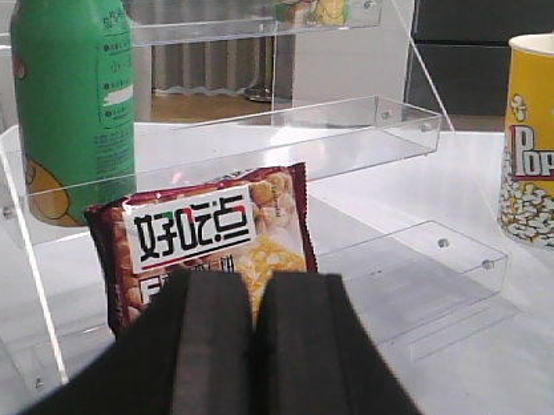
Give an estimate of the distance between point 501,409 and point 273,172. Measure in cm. 19.6 cm
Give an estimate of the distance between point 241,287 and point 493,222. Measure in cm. 58.6 cm
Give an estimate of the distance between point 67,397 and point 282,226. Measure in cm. 32.8 cm
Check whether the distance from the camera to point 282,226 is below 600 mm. yes
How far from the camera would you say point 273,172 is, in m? 0.405 m
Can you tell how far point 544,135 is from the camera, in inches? 22.3 in
